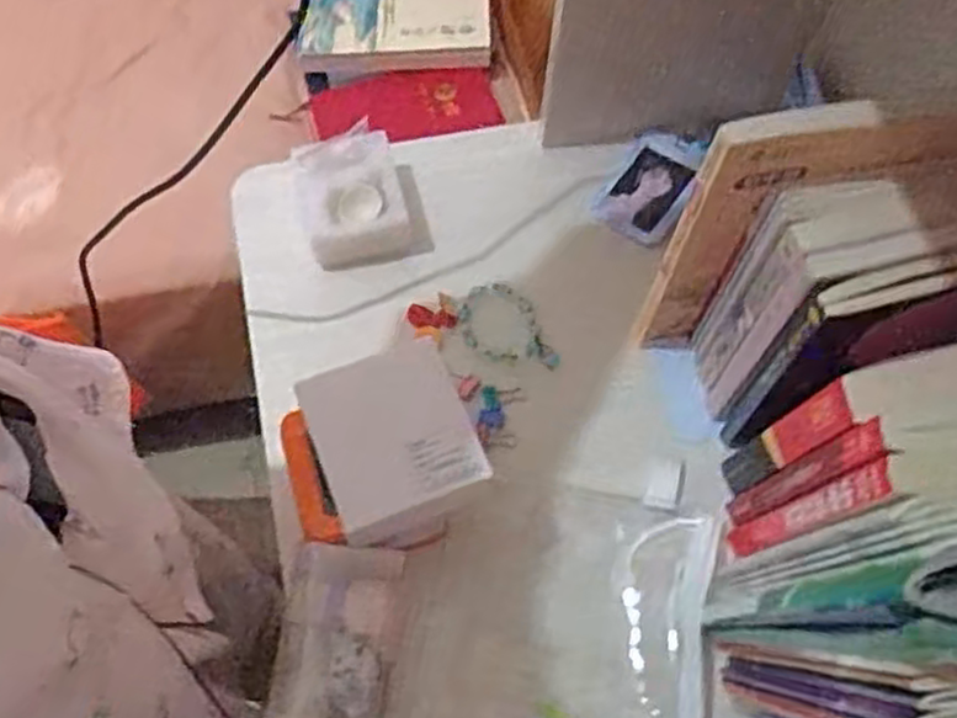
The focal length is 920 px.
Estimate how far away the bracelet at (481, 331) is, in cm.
72.2
